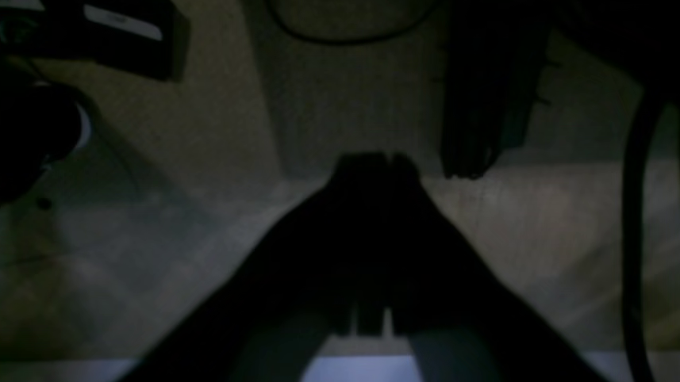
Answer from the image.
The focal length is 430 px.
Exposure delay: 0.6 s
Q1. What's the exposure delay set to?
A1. The exposure delay is 0.6 s.

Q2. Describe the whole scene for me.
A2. It's a very dim, blurry view of a dull brownish-grey surface with shadows across it. A big black shape, probably part of the gripper, fills the bottom centre, with a dark upright object above it. There's a dark cable on the right, a thin one along the top, and dark objects on the left.

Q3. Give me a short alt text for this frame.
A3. Dim wrist-camera view of dark objects and cables

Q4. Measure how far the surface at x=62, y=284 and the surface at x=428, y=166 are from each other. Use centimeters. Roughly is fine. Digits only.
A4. 91

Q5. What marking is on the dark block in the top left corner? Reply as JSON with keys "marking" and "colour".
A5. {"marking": "stripe or label-like band", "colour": "white"}

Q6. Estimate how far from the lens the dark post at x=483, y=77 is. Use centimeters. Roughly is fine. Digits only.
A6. 59

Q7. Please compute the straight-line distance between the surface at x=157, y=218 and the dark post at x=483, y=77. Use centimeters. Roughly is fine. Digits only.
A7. 66

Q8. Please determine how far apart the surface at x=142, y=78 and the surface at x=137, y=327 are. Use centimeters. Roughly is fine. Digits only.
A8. 75

